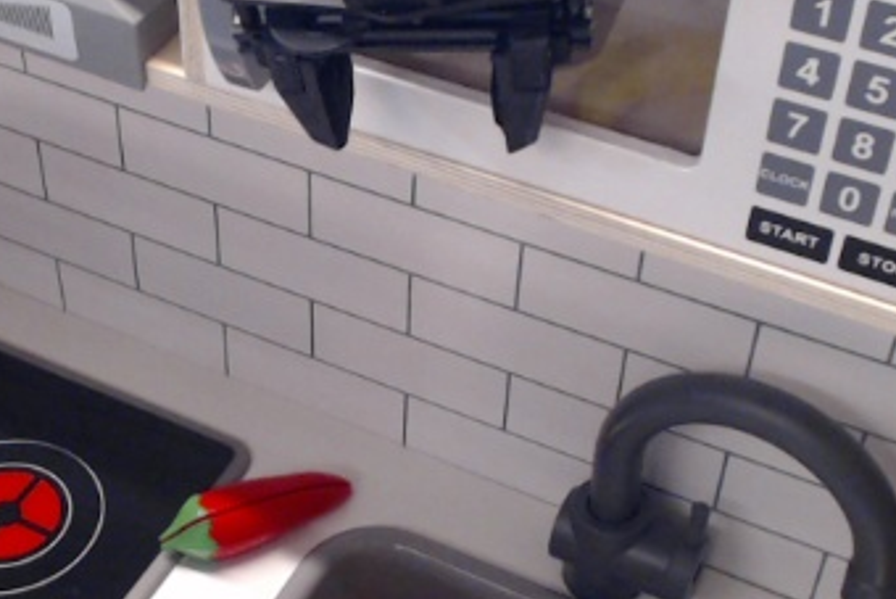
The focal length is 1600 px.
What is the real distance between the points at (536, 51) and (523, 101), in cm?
2.2
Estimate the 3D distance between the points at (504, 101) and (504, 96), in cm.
0.3
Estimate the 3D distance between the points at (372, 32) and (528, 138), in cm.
5.8
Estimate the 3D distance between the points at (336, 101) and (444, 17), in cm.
6.2
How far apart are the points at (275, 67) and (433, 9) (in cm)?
5.3
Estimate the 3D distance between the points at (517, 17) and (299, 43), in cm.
6.2
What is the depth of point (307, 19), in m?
0.457
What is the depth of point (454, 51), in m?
0.453
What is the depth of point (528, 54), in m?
0.435
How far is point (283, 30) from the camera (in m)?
0.452
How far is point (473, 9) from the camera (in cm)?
42.7
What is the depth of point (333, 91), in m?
0.479
